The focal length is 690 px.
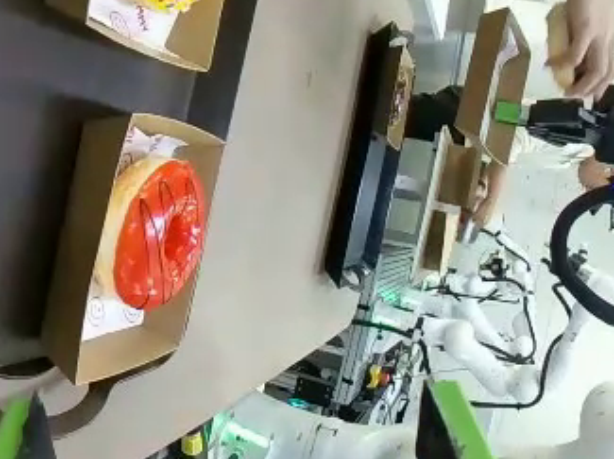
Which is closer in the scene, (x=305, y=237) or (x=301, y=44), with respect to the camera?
(x=301, y=44)

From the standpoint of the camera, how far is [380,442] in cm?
111.5

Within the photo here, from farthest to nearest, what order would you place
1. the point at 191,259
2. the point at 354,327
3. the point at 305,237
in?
the point at 354,327
the point at 305,237
the point at 191,259

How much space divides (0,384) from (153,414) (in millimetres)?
220

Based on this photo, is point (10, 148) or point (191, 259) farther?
point (191, 259)

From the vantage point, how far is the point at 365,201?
104.9cm

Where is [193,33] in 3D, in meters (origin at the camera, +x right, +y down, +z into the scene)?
(-0.067, -0.117, 0.394)

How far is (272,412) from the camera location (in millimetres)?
1161

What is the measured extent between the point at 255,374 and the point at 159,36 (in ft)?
1.615

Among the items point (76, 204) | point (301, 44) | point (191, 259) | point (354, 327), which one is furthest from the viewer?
point (354, 327)

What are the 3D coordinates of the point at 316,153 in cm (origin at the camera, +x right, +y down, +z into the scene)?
(1.2, -9.3, 84.0)

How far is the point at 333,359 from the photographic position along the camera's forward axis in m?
2.781

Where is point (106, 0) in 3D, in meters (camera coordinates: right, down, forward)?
(-0.103, -0.118, 0.329)

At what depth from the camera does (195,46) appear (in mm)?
396

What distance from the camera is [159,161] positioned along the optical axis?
0.391 meters

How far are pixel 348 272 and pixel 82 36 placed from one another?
0.760m

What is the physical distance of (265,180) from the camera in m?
0.679

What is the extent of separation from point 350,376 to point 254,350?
2.045m

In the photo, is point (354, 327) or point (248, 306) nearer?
point (248, 306)

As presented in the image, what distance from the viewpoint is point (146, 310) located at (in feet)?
1.460

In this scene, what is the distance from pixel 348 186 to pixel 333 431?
0.433 metres

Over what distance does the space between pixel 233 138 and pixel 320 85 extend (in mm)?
244

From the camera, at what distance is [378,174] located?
1087 mm
